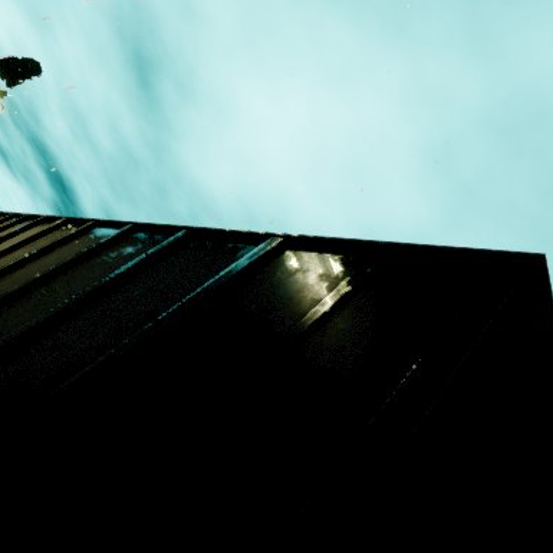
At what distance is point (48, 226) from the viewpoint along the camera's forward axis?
6366mm

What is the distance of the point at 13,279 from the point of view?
4.77m

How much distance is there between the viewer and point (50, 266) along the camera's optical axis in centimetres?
469

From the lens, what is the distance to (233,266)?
2.77 metres

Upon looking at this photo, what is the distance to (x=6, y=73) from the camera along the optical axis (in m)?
41.9

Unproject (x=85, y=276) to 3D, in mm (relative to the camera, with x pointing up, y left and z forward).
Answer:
(20, 1593, 3969)

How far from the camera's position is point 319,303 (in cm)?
213

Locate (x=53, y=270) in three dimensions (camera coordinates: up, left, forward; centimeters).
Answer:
(7, 197, 422)

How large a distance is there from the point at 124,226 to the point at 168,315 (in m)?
2.68

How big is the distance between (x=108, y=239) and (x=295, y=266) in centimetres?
253

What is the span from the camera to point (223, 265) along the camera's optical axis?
3.07 metres

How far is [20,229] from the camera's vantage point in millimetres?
7099

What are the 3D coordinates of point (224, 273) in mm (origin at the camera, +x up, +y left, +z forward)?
(28, 304, 2722)

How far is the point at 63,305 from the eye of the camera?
327 centimetres

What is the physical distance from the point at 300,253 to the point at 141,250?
183 centimetres
